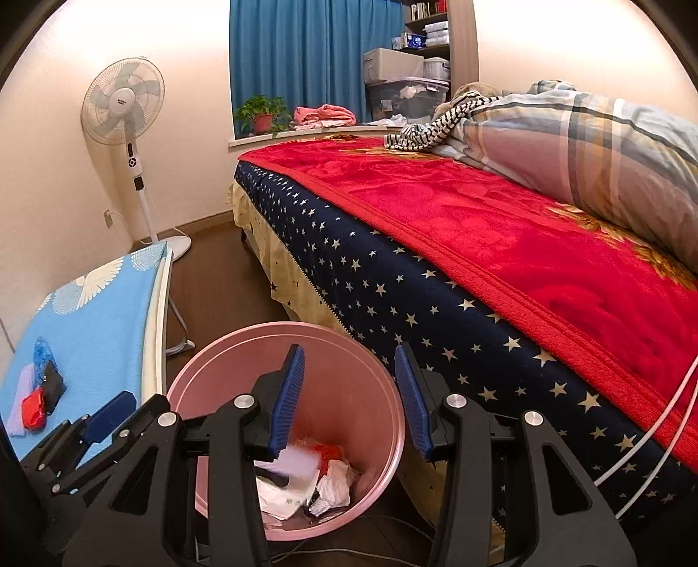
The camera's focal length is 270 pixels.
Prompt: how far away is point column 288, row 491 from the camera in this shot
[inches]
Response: ~11.4 in

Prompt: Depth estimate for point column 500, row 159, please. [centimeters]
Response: ~44.0 cm

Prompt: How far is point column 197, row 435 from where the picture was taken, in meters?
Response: ~0.064 m

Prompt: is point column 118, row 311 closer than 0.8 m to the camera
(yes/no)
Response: yes

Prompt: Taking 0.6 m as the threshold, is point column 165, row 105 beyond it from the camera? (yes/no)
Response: yes

